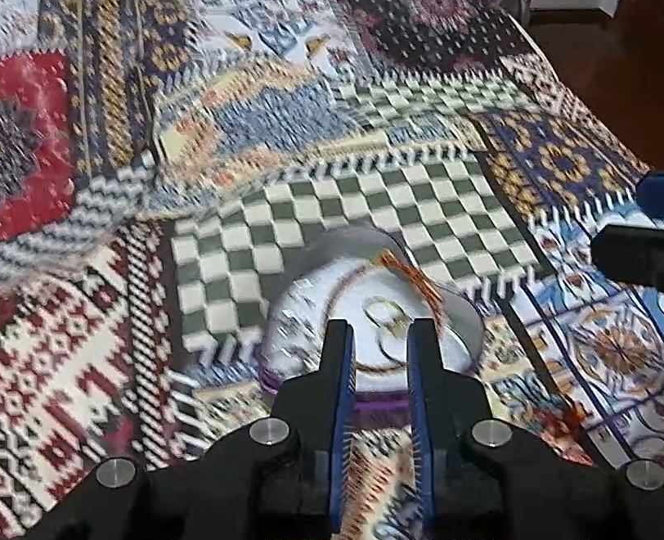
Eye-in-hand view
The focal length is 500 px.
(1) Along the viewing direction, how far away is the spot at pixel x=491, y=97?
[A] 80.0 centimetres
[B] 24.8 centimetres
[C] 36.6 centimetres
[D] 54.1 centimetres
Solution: D
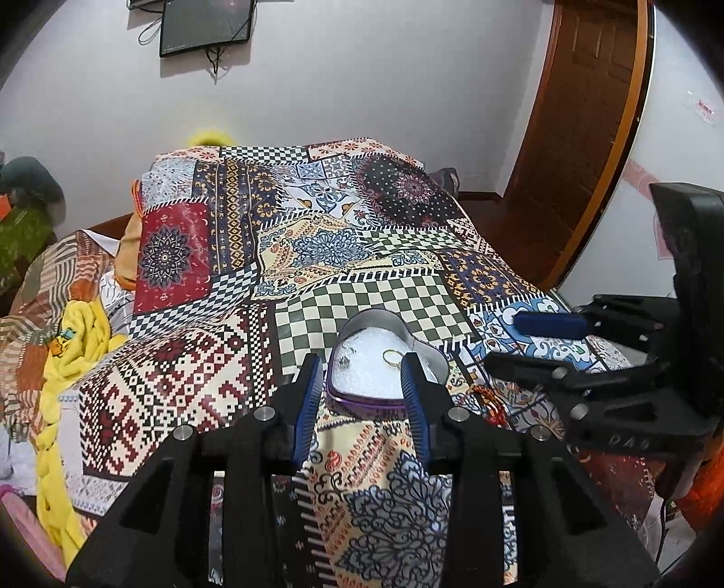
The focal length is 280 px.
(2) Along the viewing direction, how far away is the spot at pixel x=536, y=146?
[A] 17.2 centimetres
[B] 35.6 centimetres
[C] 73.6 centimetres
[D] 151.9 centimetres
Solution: D
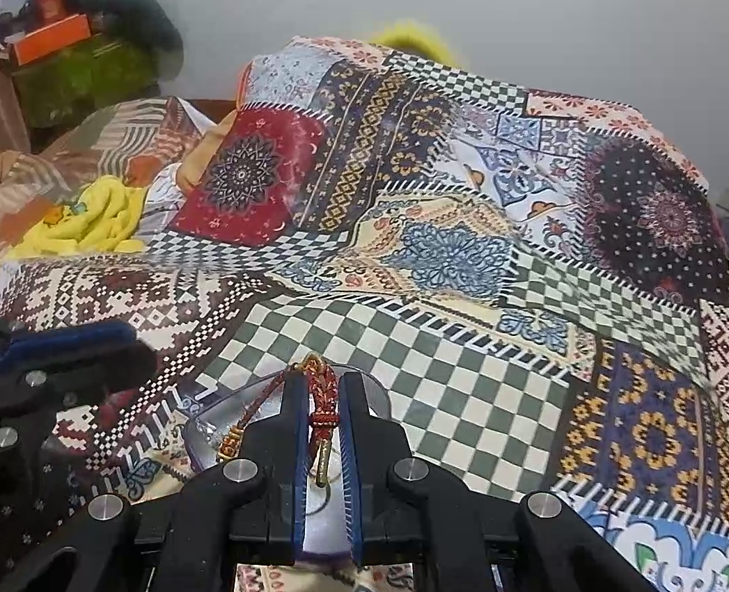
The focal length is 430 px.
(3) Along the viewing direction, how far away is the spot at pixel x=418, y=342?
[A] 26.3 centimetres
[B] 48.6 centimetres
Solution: A
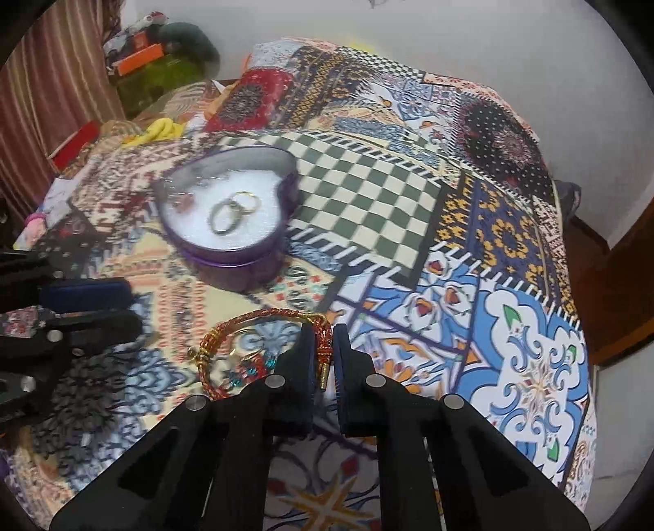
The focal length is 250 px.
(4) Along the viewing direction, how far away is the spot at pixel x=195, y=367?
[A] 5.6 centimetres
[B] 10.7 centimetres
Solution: B
